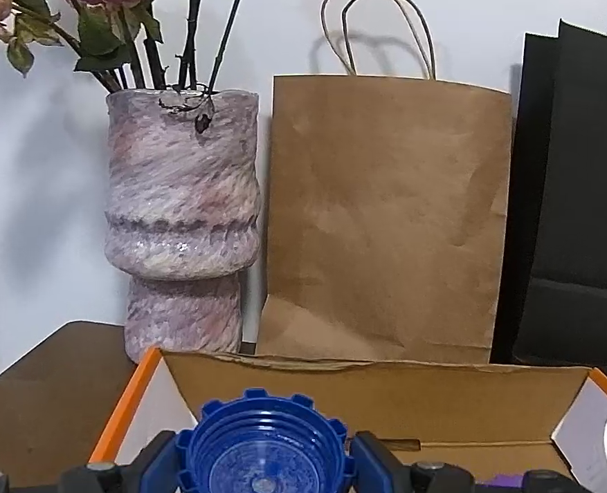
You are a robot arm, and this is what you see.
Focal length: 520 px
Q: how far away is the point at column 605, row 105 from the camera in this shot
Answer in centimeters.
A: 33.5 cm
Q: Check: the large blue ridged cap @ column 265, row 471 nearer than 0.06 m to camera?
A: no
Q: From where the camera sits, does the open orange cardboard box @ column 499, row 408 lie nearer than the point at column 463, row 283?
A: yes
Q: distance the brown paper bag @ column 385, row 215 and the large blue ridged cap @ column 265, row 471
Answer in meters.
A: 0.303 m
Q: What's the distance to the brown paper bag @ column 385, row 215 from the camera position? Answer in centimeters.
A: 41.9 cm
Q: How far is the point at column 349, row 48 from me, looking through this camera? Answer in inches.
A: 17.6 in
